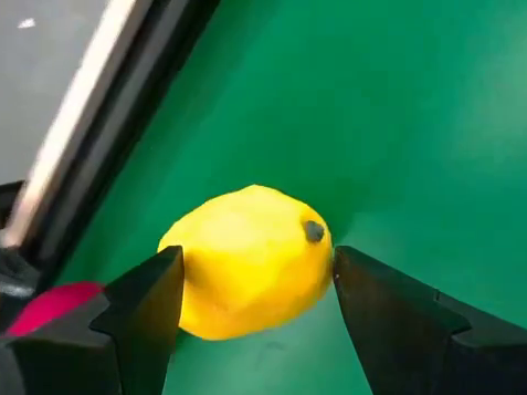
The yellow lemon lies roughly 0.3 in from the fingertips.
